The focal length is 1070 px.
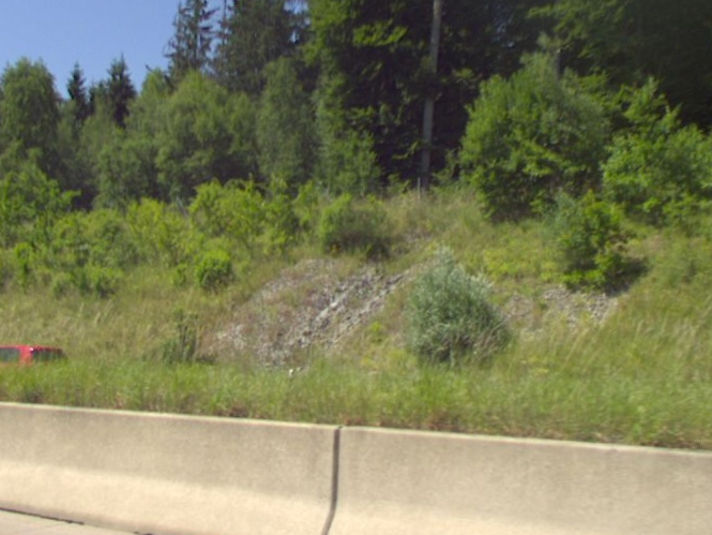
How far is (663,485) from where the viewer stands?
5.63m

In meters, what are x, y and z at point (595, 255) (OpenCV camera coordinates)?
(7.50, -0.35, 36.17)

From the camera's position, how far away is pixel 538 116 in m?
43.1

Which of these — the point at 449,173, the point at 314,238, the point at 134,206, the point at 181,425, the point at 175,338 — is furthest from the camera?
the point at 134,206

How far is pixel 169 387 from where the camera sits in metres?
8.27

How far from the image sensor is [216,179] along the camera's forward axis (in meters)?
63.3

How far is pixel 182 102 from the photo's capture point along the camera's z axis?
61054 millimetres

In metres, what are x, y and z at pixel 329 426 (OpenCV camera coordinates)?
(-0.18, 0.96, 6.73)

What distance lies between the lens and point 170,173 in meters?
60.9

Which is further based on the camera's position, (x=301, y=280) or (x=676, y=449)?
(x=301, y=280)

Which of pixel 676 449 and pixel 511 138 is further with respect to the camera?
pixel 511 138

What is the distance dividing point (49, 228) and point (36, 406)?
5168 cm

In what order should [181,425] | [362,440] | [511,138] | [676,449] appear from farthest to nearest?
[511,138], [181,425], [362,440], [676,449]

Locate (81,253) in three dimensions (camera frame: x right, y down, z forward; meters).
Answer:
(-13.74, -0.70, 52.22)

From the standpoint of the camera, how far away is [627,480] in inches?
225

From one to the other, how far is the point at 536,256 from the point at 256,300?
11.1 m

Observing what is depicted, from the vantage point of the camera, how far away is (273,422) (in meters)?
7.05

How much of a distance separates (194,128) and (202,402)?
53.2 metres

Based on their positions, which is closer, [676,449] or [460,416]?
[676,449]

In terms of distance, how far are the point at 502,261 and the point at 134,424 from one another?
32985 mm

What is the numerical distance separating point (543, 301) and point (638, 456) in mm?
30495

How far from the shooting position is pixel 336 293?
4181cm

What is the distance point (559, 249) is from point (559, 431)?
3393 centimetres
